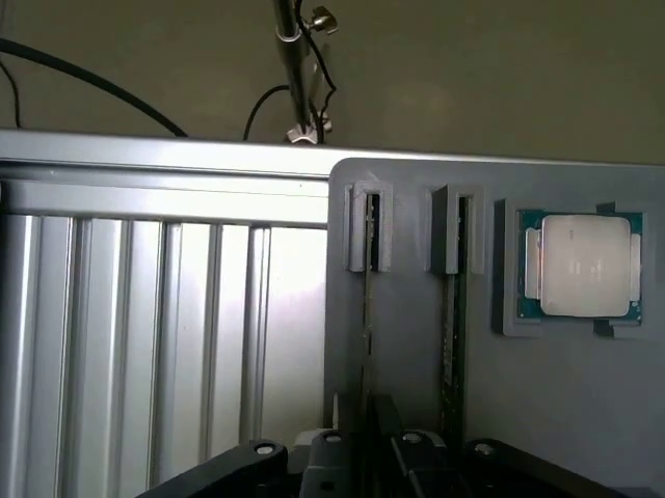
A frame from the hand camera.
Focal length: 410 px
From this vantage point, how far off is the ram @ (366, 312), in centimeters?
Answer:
around 17.3 centimeters
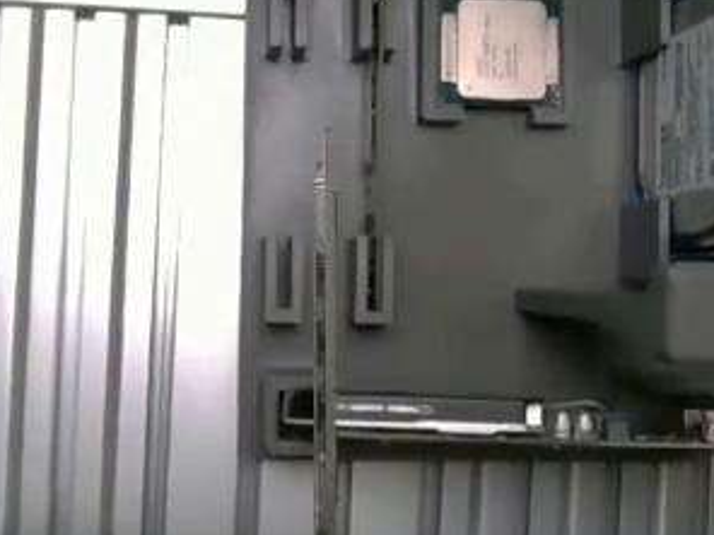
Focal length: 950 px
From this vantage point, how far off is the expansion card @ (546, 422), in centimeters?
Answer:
around 33.9 centimeters
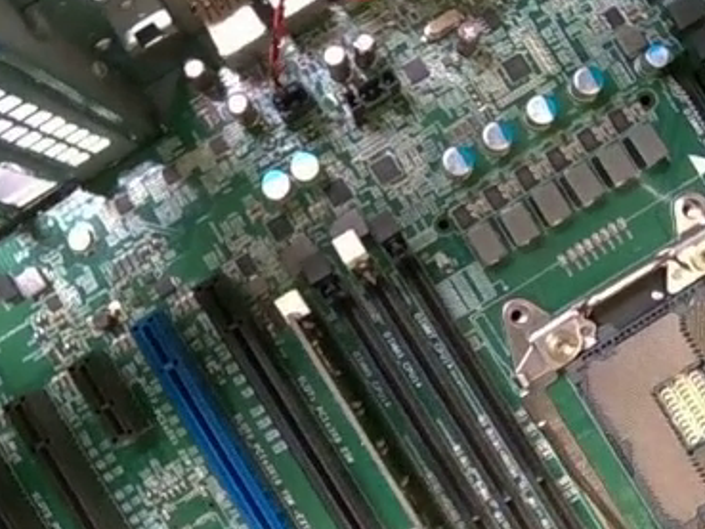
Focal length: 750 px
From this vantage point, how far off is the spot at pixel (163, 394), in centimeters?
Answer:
around 21.4 centimeters
